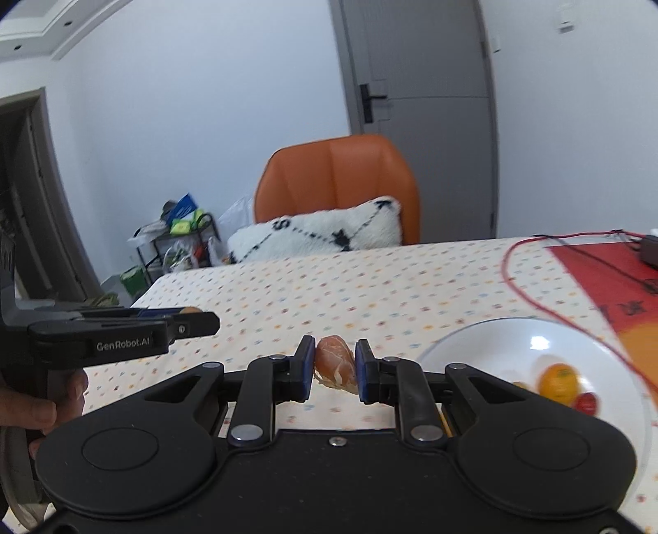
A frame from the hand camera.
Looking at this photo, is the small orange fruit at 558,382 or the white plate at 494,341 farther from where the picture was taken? the white plate
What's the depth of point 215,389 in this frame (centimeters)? 7.9 cm
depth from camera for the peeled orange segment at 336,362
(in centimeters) 12.8 cm
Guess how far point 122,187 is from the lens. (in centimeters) 192.2 cm
